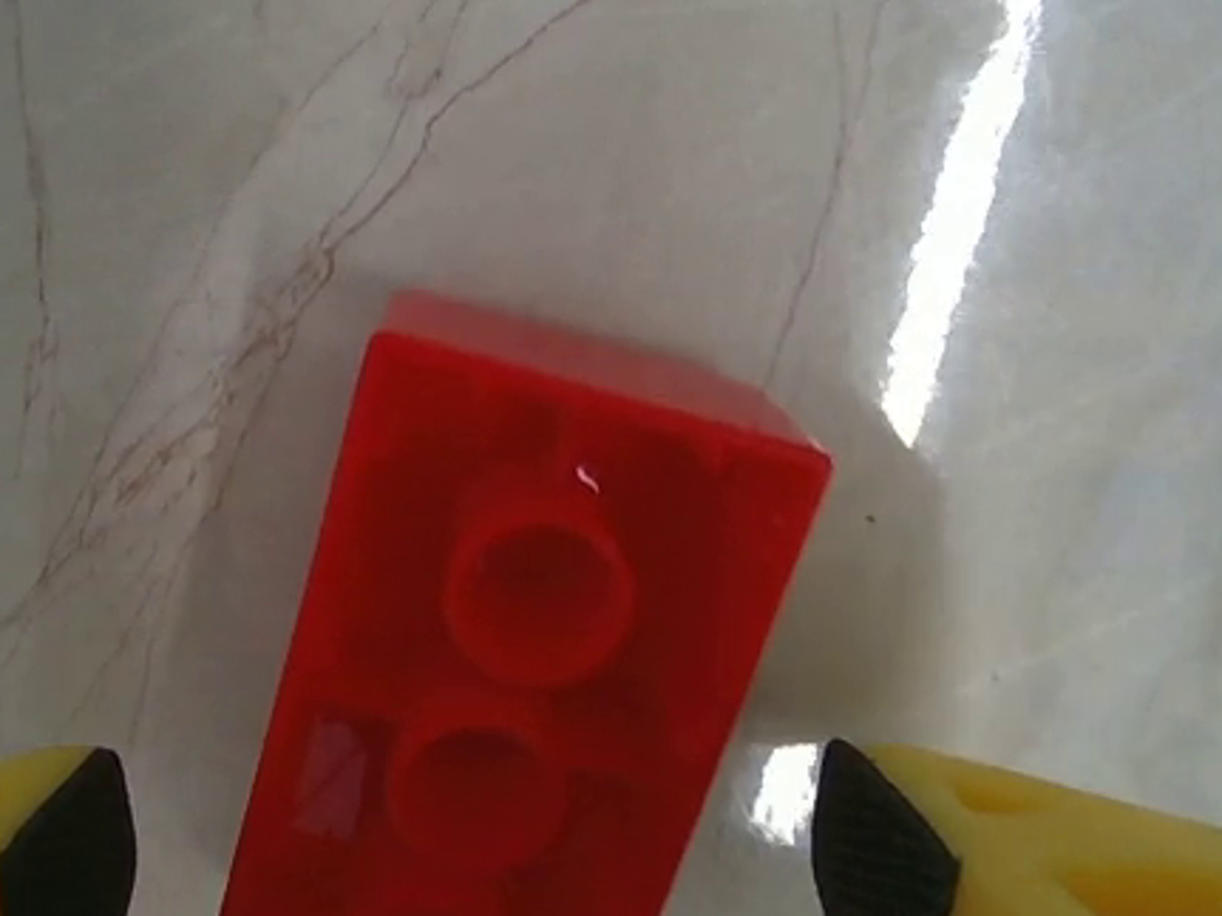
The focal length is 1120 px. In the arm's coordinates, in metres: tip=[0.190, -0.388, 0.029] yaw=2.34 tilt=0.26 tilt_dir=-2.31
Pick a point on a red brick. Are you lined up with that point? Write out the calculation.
Red brick: pixel (494, 750)
Going straight down, the gripper lands at: (472, 805)
Error right in the picture ≈ 0.001 m
Error up in the picture ≈ 0.010 m
Picture right, in the arm's axes = (cos(yaw), sin(yaw)) = (cos(2.34), sin(2.34)) = (-0.696, 0.718)
Picture up, in the arm's axes = (-sin(yaw), cos(yaw)) = (-0.718, -0.696)
Move = error right × picture right + error up × picture up = 0.001 × (-0.696, 0.718) + 0.010 × (-0.718, -0.696) = (-0.008, -0.006) m
Goal = tip + move = (0.190, -0.388) + (-0.008, -0.006) = (0.182, -0.394) m
Length of the move = √((-0.008)² + (-0.006)²) = 0.010 m
Lined up (within 0.02 m)? 0.010 < 0.02, so yes
